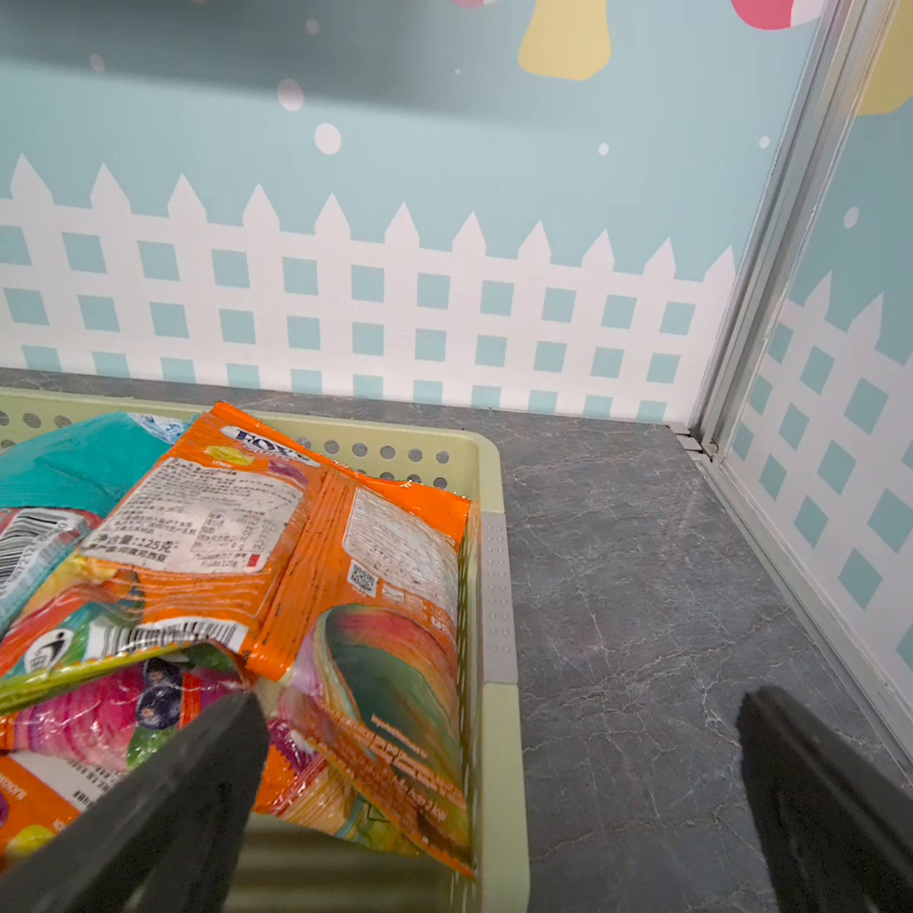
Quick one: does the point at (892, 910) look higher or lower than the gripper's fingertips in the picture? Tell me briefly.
The point at (892, 910) is lower in the picture.
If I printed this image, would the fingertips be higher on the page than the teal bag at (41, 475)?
No.
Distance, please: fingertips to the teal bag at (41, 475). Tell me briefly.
Something like 19.2 centimeters.
